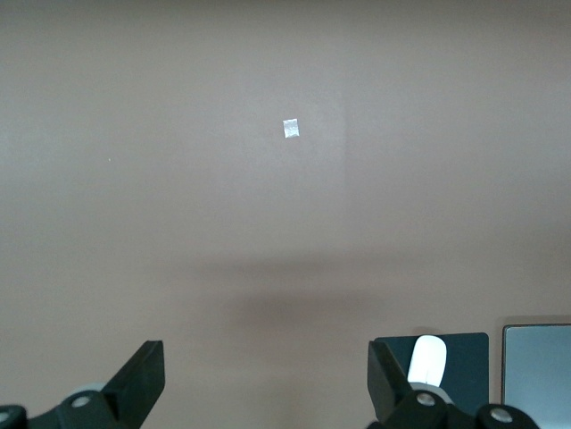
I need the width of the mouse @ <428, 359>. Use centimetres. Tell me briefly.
The width of the mouse @ <428, 359> is 6.0 centimetres.
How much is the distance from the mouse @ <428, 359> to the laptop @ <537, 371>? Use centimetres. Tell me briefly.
The straight-line distance between the mouse @ <428, 359> and the laptop @ <537, 371> is 19.8 centimetres.
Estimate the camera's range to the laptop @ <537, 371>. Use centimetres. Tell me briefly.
The laptop @ <537, 371> appears at a camera distance of 61.3 centimetres.
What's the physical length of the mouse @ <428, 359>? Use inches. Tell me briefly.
The estimated length of the mouse @ <428, 359> is 3.4 inches.
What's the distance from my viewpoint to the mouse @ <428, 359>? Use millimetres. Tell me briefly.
The mouse @ <428, 359> sits 609 millimetres from the camera.
